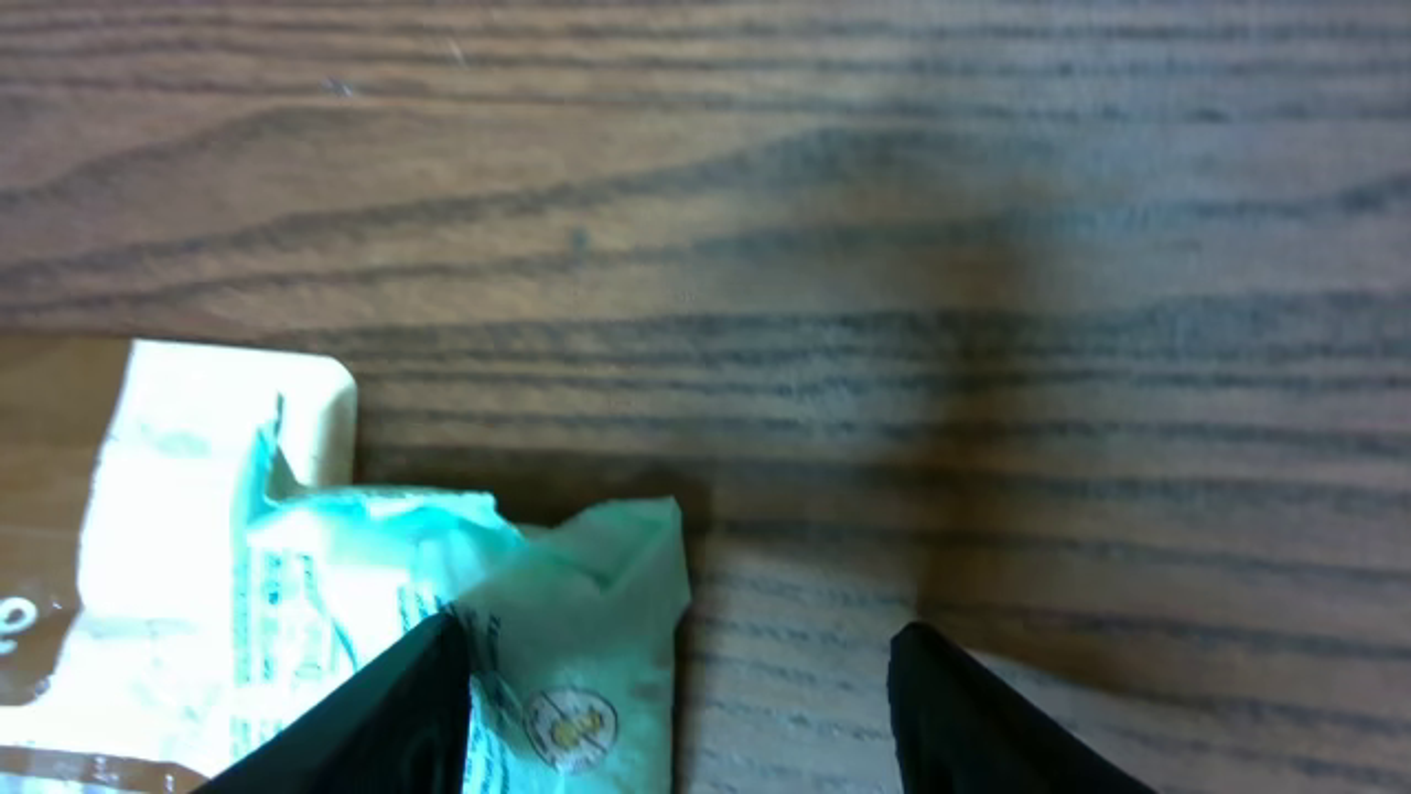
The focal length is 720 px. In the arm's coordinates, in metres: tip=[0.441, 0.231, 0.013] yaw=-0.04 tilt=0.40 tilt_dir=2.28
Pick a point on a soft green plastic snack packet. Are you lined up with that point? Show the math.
Soft green plastic snack packet: at (565, 596)
Where the gripper would land: (732, 598)
Error right in the image ≈ -0.015 m
Error up in the image ≈ 0.009 m
Image right, in the arm's axes = (cos(yaw), sin(yaw)) = (cos(-0.04), sin(-0.04)) = (0.999, -0.040)
Image up, in the arm's axes = (-sin(yaw), cos(yaw)) = (0.040, 0.999)
Move = error right × image right + error up × image up = -0.015 × (0.999, -0.040) + 0.009 × (0.040, 0.999) = (-0.015, 0.010) m
New position = tip + move = (0.441, 0.231) + (-0.015, 0.010) = (0.426, 0.241) m
Distance to move = √((-0.015)² + 0.010²) = 0.018 m
Lined up (within 0.02 m)? 0.018 < 0.02, so yes
